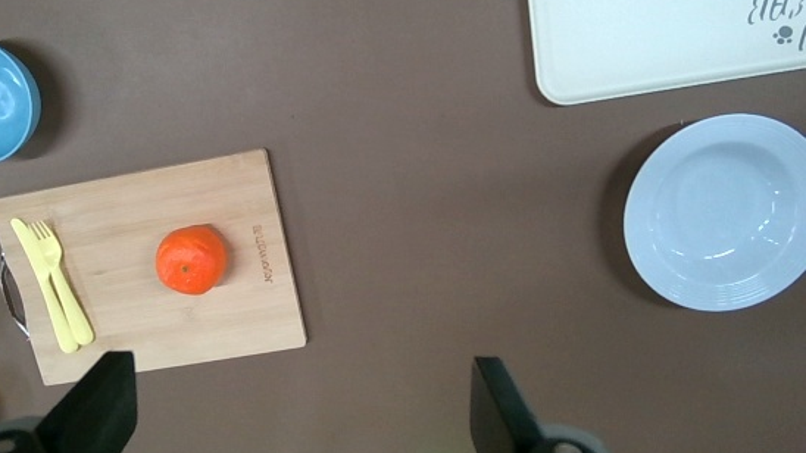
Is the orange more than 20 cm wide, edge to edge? no
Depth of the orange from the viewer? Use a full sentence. The orange sits 59.7 cm from the camera.
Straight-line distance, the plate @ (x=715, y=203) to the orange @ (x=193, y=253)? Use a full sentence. The distance separating the plate @ (x=715, y=203) and the orange @ (x=193, y=253) is roughly 57.9 cm.
